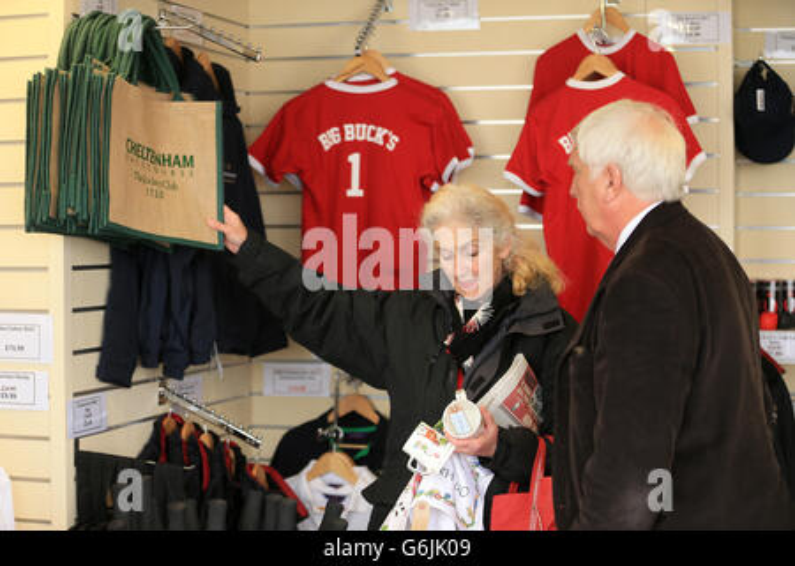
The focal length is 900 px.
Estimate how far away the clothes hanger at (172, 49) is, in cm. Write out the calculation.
Opposite edges: (164, 36), (181, 60)
Real size ≈ 10.4 cm
Size in pixels = √((181 - 164)² + (60 - 36)²) = 29 px
Distance from the camera = focal length · real size / size in pixels = 900 · 10.4 / 29 = 322.8 cm
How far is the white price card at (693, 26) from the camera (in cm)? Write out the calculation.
Opposite edges: (648, 23), (730, 25)
Real size ≈ 34.0 cm
Size in pixels = √((730 - 648)² + (25 - 23)²) = 82 px
Distance from the camera = focal length · real size / size in pixels = 900 · 34.0 / 82 = 373.2 cm
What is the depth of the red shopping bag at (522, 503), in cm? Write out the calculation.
Opposite edges: (538, 437), (538, 531)
Real size ≈ 23.2 cm
Size in pixels = 531 - 437 = 94 px
Distance from the camera = focal length · real size / size in pixels = 900 · 23.2 / 94 = 222.1 cm
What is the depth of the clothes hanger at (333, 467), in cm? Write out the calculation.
Opposite edges: (306, 474), (358, 478)
Real size ≈ 20.3 cm
Size in pixels = √((358 - 306)² + (478 - 474)²) = 52 px
Distance from the camera = focal length · real size / size in pixels = 900 · 20.3 / 52 = 351.3 cm
